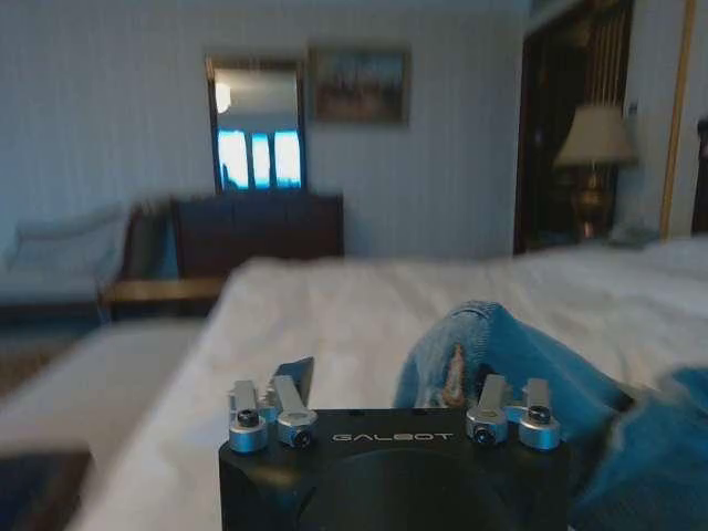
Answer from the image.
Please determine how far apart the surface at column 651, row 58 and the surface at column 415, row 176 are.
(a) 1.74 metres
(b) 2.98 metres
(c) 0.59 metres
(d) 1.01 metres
a
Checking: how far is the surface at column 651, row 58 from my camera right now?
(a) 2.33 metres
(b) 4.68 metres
a
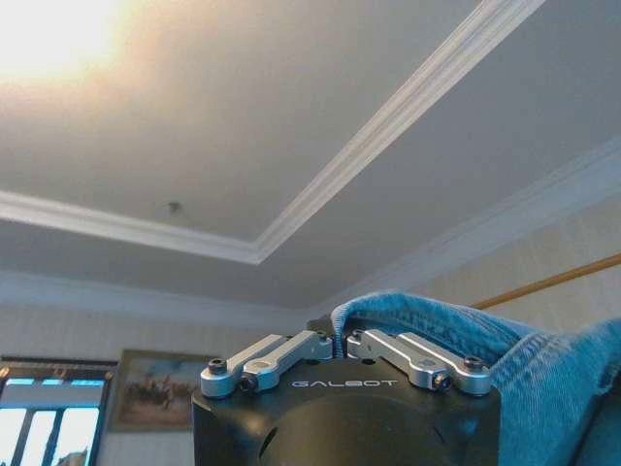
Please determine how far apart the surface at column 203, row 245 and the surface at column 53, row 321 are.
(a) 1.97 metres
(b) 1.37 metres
b
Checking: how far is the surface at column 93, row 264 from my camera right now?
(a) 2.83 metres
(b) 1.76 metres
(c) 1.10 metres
a
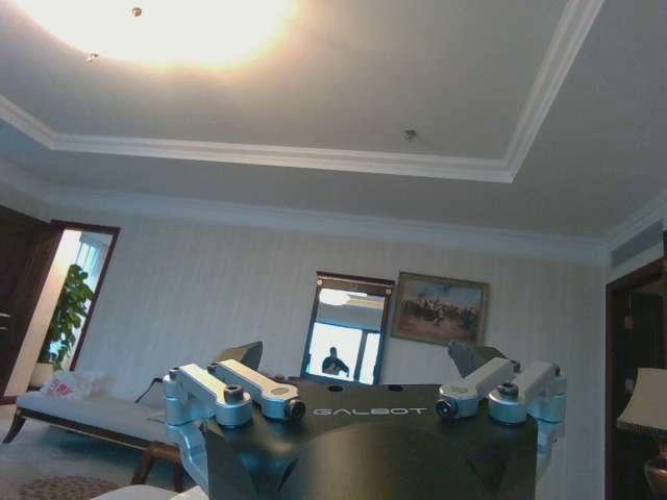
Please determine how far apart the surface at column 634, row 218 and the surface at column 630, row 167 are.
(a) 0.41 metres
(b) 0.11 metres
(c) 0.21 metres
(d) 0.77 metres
d
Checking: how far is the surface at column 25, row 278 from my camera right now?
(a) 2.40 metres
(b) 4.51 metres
b
